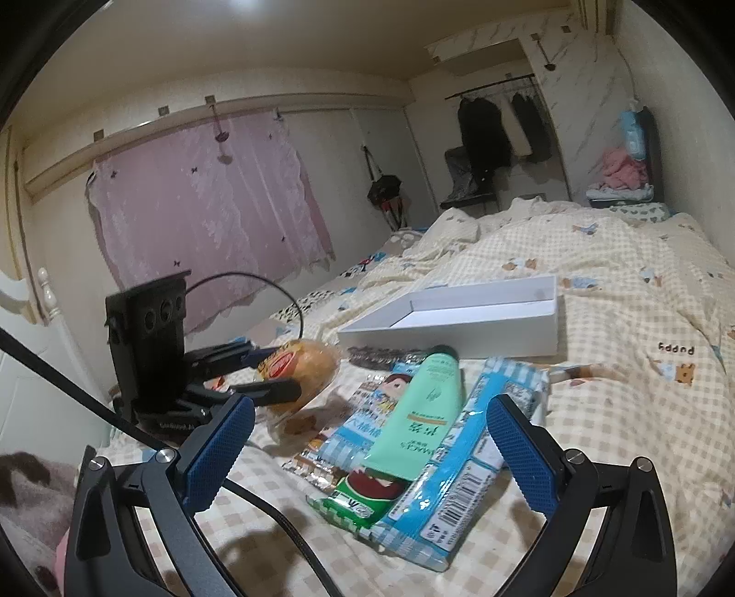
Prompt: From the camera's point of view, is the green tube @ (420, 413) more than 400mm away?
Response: No

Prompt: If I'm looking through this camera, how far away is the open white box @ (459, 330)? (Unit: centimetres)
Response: Somewhere near 26.5cm.

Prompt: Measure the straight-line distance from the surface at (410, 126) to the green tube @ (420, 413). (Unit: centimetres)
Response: It comes to 314.0cm.

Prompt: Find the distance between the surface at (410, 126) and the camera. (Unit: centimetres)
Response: Somewhere near 251.7cm.

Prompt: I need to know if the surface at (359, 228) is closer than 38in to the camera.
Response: No

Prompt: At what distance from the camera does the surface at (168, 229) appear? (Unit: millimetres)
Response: It's roughly 1204mm from the lens.

